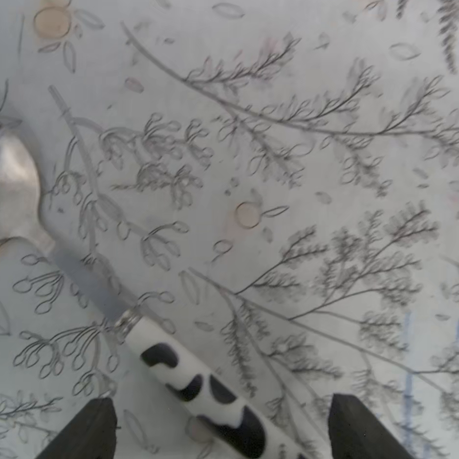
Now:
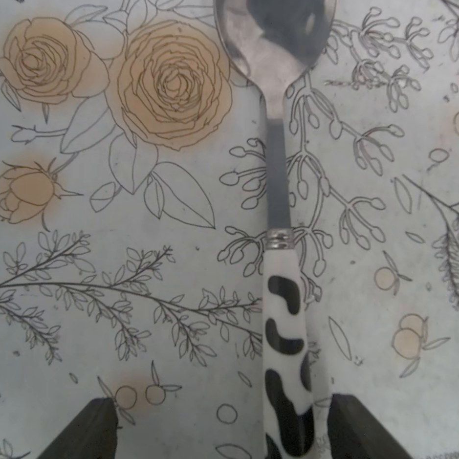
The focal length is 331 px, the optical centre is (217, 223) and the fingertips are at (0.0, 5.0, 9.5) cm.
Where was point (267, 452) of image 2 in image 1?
out of view
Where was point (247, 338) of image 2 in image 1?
[45, 438]
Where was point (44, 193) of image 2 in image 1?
out of view
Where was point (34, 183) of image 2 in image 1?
out of view
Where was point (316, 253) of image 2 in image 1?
[110, 349]
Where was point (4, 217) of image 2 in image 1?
out of view
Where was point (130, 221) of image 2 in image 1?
out of view
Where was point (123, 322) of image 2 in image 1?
out of view
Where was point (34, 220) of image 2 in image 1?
out of view
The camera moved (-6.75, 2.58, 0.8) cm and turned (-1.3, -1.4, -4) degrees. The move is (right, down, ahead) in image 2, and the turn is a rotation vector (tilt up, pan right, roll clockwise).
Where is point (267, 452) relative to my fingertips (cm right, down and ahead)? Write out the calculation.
Same point in image 1: out of view, so can't triangulate
Depth ≈ 9.4 cm
Right of the camera ≈ 1.4 cm
Down from the camera ≈ 6.1 cm
From the fingertips = (right, down, depth) − fingertips = (1.4, 6.1, 9.4) − (0.0, 5.0, 9.5) = (1.4, 1.1, -0.1) cm
Between the fingers? yes
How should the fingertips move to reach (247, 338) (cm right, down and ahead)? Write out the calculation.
Same point in image 1: (45, 438)
Lens distortion: small
Without the rotation = (45, 438) rotated by (1.3, 1.4, 4) degrees = (44, 413)
Parallax in x = 44 − 247 = -203 px
Pixels from centre = 44 − 217 = -173 px
Depth = (focal length × move right − pixels from centre × move ahead) / parallax = (331 × (-6.75) − (-173) × 0.8) / (-203) = (-2234.25 − (-138.4)) / (-203) = -2095.85 / (-203) = 10.3 cm
Right of the camera ≈ 0.9 cm
Down from the camera ≈ 3.4 cm
From the fingertips = (right, down, depth) − fingertips = (0.9, 3.4, 10.3) − (0.0, 5.0, 9.5) = (0.9, -1.6, 0.8) cm
Between the fingers? maybe
